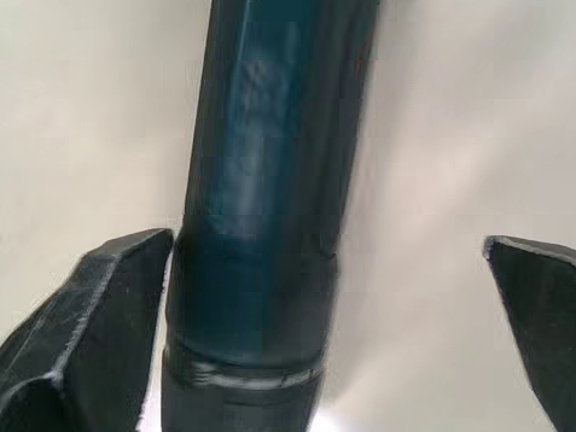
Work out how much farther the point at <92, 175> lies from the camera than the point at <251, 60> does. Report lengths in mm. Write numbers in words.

Thirty-two millimetres

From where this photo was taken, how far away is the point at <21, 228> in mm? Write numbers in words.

One hundred sixteen millimetres

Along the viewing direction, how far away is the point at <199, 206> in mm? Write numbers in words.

Eighty-eight millimetres

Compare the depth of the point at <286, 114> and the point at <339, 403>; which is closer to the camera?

The point at <286, 114>

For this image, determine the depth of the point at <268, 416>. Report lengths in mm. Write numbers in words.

Ninety-five millimetres

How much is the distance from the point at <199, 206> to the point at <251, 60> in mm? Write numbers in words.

Twenty-eight millimetres

